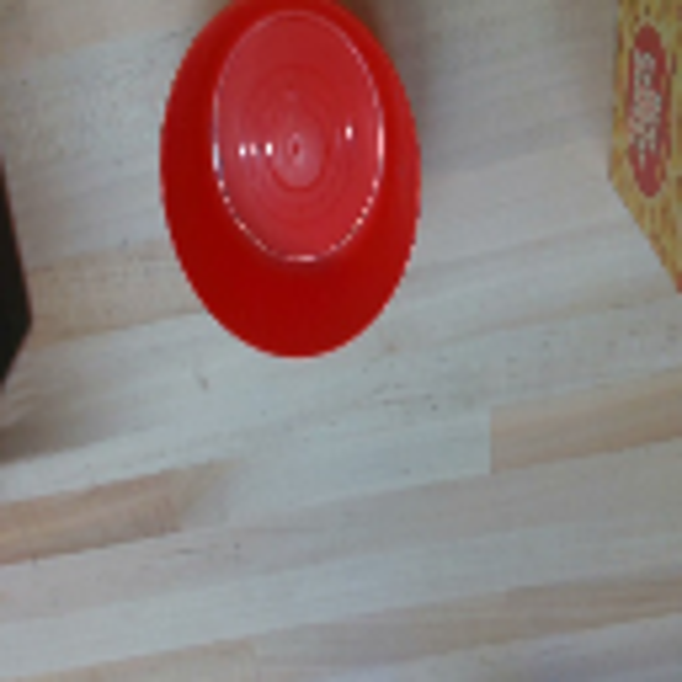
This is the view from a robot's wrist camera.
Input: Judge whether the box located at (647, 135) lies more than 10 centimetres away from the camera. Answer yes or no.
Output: yes
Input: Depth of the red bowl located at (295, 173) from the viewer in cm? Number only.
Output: 35.9
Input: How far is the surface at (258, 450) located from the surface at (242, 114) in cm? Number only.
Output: 16.2
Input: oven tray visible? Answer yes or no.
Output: no
